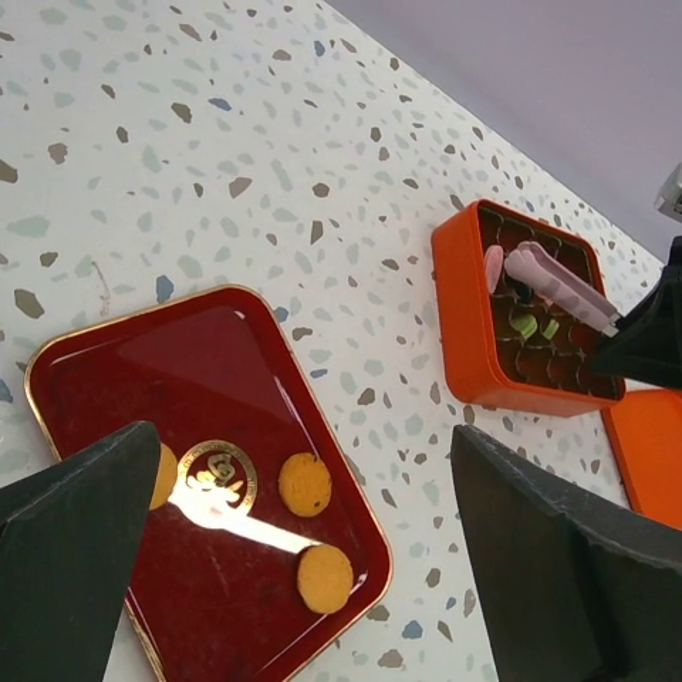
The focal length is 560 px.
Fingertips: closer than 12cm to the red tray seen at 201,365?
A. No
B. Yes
A.
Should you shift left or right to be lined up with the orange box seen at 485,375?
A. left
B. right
B.
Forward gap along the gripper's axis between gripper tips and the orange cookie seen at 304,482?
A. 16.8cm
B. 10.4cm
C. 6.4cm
B.
